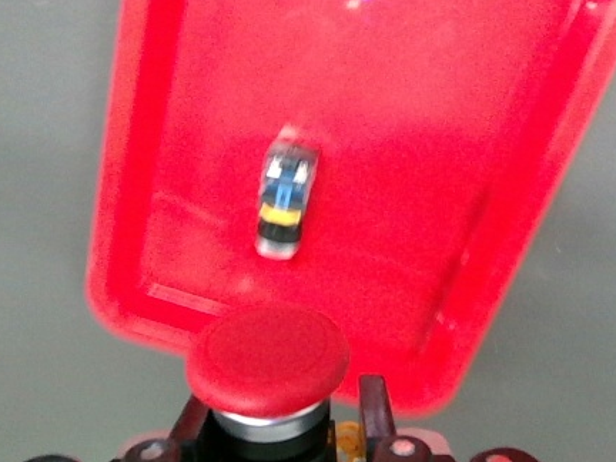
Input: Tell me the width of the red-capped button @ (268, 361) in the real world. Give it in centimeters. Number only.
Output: 3.5
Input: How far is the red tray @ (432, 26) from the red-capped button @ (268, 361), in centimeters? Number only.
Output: 26.1
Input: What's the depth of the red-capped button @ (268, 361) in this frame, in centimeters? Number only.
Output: 11.7
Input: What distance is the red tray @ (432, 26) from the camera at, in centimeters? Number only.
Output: 32.2
